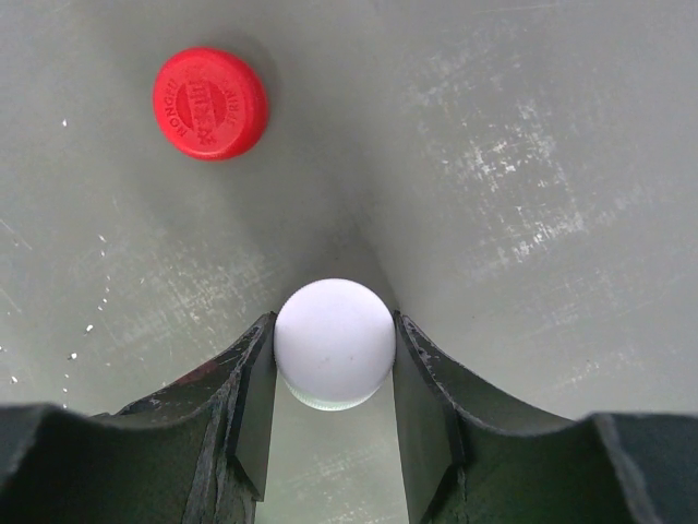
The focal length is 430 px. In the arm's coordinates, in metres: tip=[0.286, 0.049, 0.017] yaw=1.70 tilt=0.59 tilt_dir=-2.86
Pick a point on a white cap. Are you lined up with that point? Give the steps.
White cap: pixel (334, 342)
Where the gripper would land: (338, 323)
Gap right in the picture ~ 0.002 m
Gap up in the picture ~ 0.004 m
Picture right, in the arm's axes = (cos(yaw), sin(yaw)) = (cos(1.70), sin(1.70)) = (-0.129, 0.992)
Picture up, in the arm's axes = (-sin(yaw), cos(yaw)) = (-0.992, -0.129)
Move = gap right * picture right + gap up * picture up = 0.002 * (-0.129, 0.992) + 0.004 * (-0.992, -0.129) = (-0.004, 0.001) m
New position = tip + move = (0.286, 0.049) + (-0.004, 0.001) = (0.282, 0.050) m
Distance to move = sqrt((-0.004)**2 + 0.001**2) = 0.004 m
Lined up (within 0.02 m)? 0.004 < 0.02, so yes
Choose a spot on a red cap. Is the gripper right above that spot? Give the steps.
Red cap: pixel (211, 87)
Where the gripper would land: (338, 323)
Gap right in the picture ~ -0.036 m
Gap up in the picture ~ 0.075 m
Picture right, in the arm's axes = (cos(yaw), sin(yaw)) = (cos(1.70), sin(1.70)) = (-0.129, 0.992)
Picture up, in the arm's axes = (-sin(yaw), cos(yaw)) = (-0.992, -0.129)
Move = gap right * picture right + gap up * picture up = -0.036 * (-0.129, 0.992) + 0.075 * (-0.992, -0.129) = (-0.070, -0.045) m
New position = tip + move = (0.286, 0.049) + (-0.070, -0.045) = (0.216, 0.004) m
Distance to move = sqrt((-0.070)**2 + (-0.045)**2) = 0.083 m
Lined up (within 0.02 m)? 0.083 >= 0.02, so no
